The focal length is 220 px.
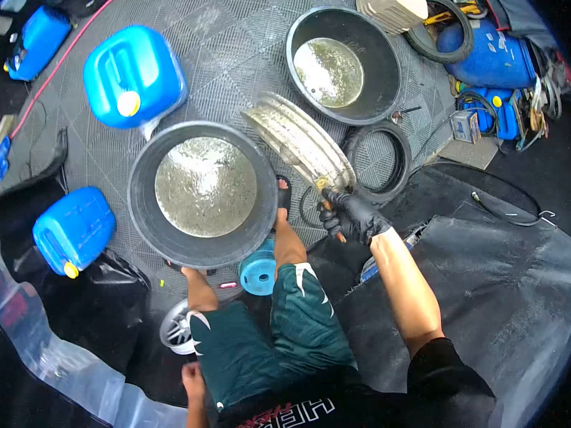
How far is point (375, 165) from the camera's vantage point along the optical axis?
1105mm

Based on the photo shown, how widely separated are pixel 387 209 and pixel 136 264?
1446 mm

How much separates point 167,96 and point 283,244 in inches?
25.98

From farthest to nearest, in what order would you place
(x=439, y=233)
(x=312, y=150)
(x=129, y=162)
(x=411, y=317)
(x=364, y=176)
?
(x=364, y=176) > (x=129, y=162) > (x=439, y=233) > (x=312, y=150) > (x=411, y=317)

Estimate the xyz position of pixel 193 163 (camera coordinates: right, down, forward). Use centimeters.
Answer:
(-40.4, -22.4, 89.3)

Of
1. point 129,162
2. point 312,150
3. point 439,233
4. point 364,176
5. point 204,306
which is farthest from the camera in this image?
point 364,176

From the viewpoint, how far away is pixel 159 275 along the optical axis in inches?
41.93

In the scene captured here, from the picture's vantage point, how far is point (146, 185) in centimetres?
81.8

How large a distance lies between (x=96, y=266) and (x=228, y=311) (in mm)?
871

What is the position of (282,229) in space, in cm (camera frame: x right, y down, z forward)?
(-1.3, 6.2, 88.1)

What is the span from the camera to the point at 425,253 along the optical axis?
74.3cm

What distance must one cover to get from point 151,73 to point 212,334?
749 millimetres

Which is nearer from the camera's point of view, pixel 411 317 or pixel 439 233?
pixel 411 317

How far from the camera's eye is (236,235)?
40.16 inches

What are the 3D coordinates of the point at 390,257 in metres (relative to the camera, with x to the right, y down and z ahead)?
(0.180, 0.074, 0.338)

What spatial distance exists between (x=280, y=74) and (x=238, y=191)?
22.59 inches

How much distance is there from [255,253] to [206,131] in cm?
56.9

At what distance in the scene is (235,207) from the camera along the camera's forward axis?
3.356 ft

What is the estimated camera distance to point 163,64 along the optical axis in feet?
1.507

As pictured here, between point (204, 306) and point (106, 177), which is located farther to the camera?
point (106, 177)

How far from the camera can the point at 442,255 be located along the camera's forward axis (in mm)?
671

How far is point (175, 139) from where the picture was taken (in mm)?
786

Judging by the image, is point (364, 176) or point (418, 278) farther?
point (364, 176)
